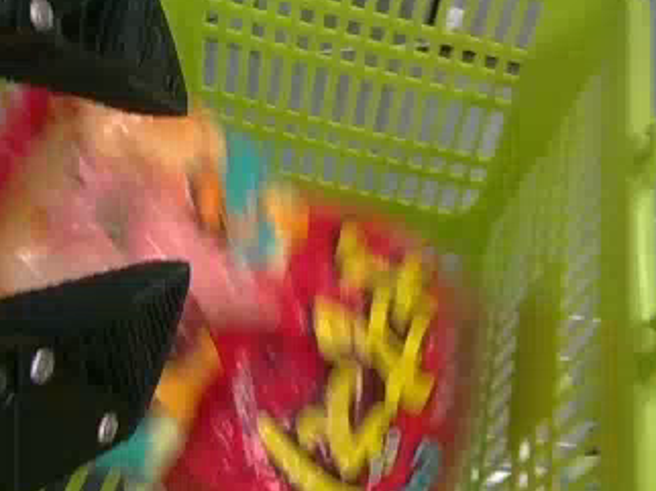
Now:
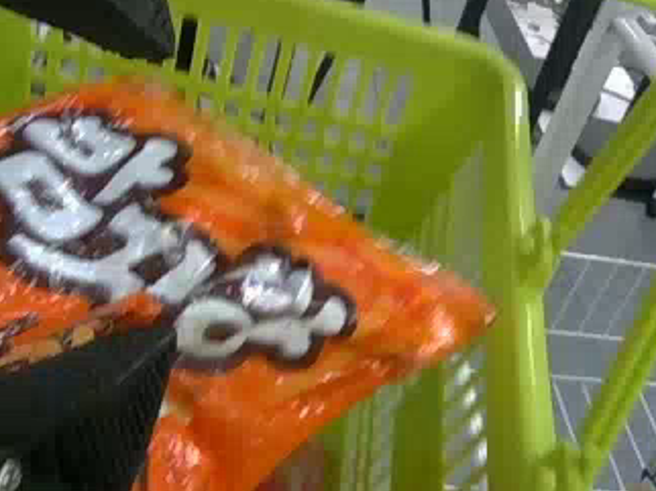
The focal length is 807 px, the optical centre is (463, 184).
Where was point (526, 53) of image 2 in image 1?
out of view
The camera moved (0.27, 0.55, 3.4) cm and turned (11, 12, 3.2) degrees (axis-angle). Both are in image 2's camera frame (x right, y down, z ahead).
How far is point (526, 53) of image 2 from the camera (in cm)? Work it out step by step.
In image 1: out of view, so can't triangulate
Depth: about 276.9 cm
